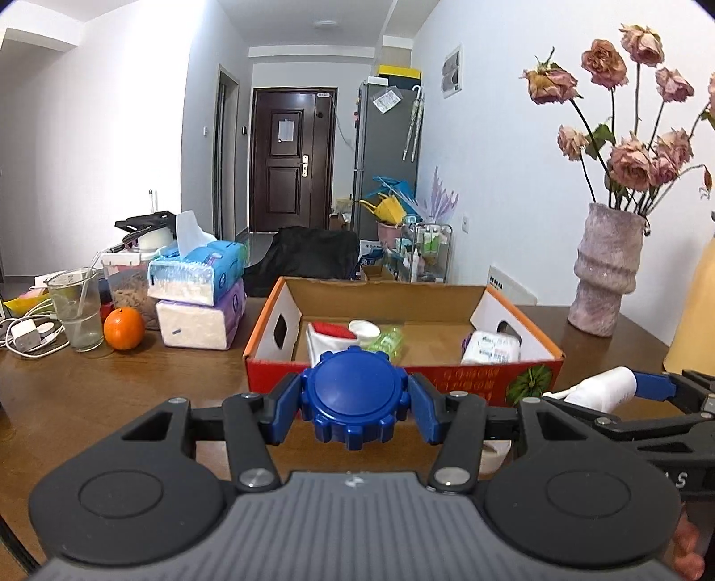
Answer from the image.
Find which of the cardboard box @ <267, 339> and the blue lid @ <355, 400> lies farther from the camera.
Answer: the cardboard box
Need the farther of the point at <526, 270> and the point at <266, 141> from the camera.
Answer: the point at <266, 141>
Give the depth of the point at <590, 295> relative to the camera. Answer in feet.
Answer: approx. 1.7 ft
I'm wondering how far the cardboard box @ <267, 339> is from the blue lid @ <355, 400>. Answer in feet.
Answer: approx. 0.7 ft
